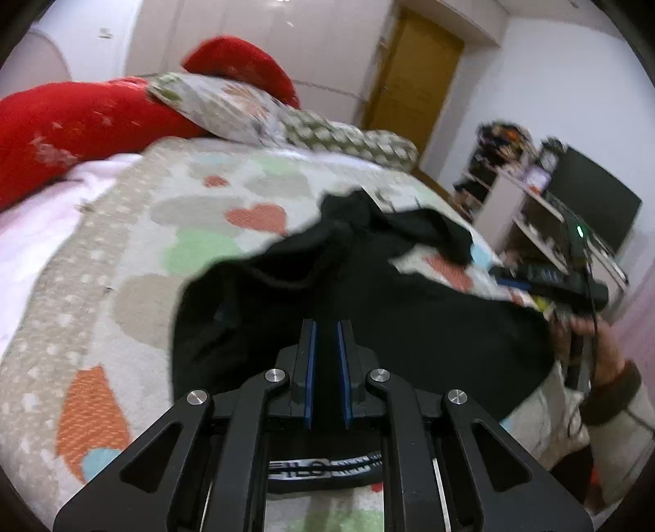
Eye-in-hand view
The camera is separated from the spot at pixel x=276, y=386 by 7.1 centimeters.
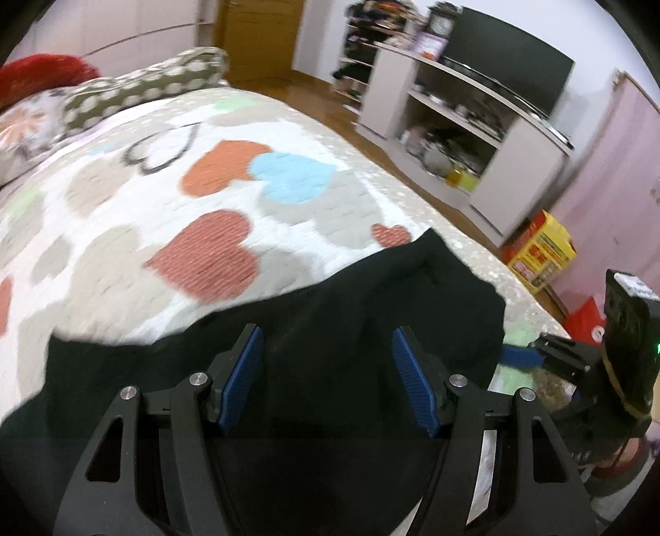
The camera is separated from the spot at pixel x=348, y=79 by 170.3 centimeters.
